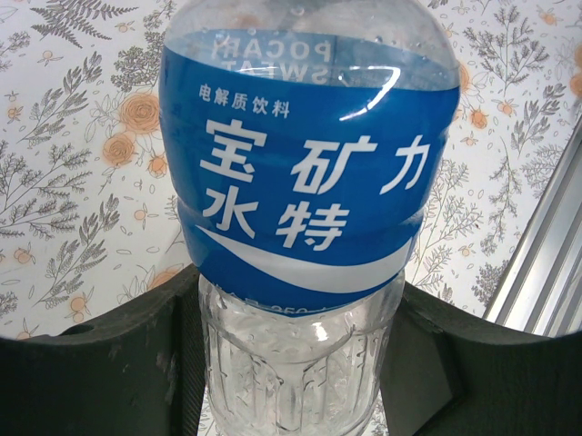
When you look at this picture and think about how far things are from the camera, which would you say is nearer, the spot at pixel column 525, row 208 or the spot at pixel column 30, row 291? -> the spot at pixel column 30, row 291
When you look at this picture and think about how far things are from the camera, which would you say is nearer, the spot at pixel column 177, row 153 or the spot at pixel column 475, row 293? -> the spot at pixel column 177, row 153
what depth is the spot at pixel column 131, row 14 at
A rough figure will do. -> 35 cm
Straight-line distance, the spot at pixel column 30, row 291 to the spot at pixel column 174, row 228? A rough figure will do. -> 13 cm
So how far is the spot at pixel column 525, row 208 from the spot at pixel column 475, row 293? A rough figure will do. -> 11 cm
Give the depth of the spot at pixel column 495, row 280 relative to the camera. A rough figure will do. -> 35 cm
How far from the camera would you say the spot at pixel column 174, row 228 is? A rough figure will do. -> 32 cm
